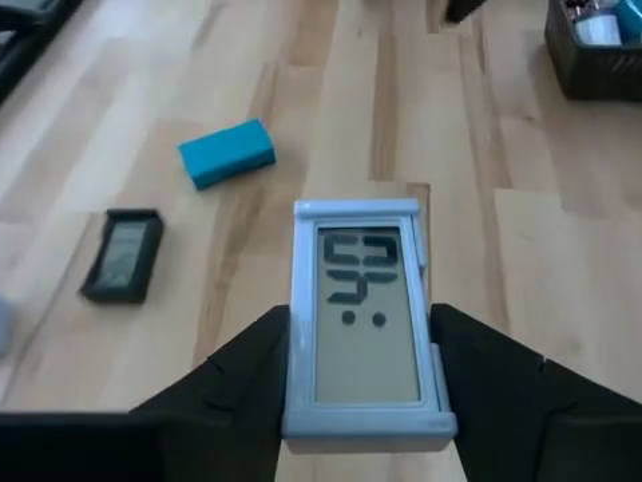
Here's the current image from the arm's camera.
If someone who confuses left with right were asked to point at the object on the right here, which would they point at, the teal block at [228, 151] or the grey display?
the teal block
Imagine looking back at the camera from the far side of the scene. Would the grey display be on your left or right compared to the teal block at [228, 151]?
left
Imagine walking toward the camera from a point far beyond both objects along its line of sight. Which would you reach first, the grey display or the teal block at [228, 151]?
the teal block
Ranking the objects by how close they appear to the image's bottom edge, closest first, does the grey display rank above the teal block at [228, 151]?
yes
